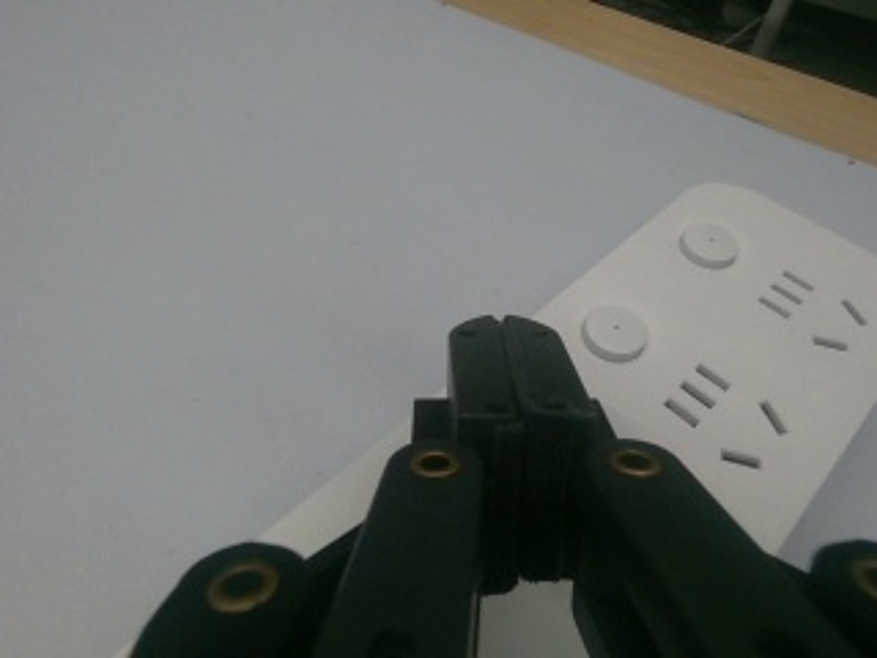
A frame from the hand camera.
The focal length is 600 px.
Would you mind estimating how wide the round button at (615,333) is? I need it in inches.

I'd estimate 0.6 inches.

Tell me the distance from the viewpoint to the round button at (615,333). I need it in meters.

Looks like 0.134 meters.

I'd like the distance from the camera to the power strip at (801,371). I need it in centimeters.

13.3 centimeters, roughly.

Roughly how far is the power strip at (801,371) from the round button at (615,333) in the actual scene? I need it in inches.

It's about 1.7 inches.

